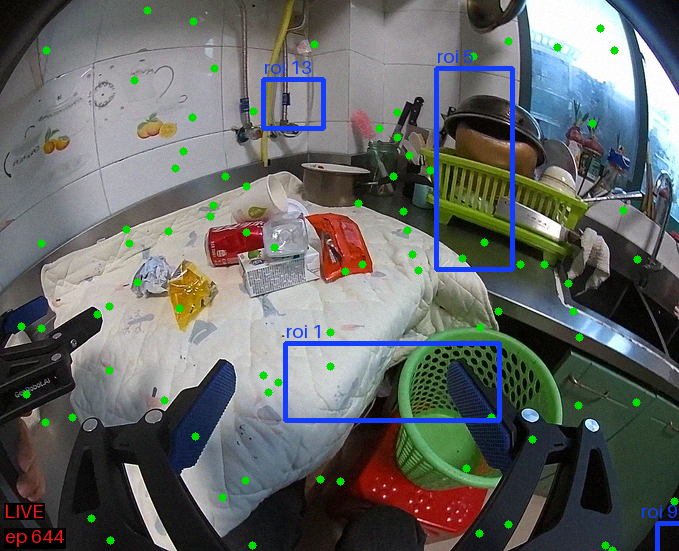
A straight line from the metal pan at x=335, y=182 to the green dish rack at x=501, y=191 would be 392mm long.
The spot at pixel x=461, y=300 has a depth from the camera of 416mm.
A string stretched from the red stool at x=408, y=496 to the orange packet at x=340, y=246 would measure 480mm.
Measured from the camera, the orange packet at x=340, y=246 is 369mm away.
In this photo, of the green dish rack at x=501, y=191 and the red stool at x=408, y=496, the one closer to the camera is the red stool.
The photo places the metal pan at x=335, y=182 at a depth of 601mm.
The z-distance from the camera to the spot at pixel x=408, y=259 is 424mm.
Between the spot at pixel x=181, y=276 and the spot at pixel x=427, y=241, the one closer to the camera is the spot at pixel x=181, y=276.
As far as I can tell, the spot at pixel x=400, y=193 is 797mm from the camera.
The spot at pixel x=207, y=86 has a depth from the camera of 423mm.
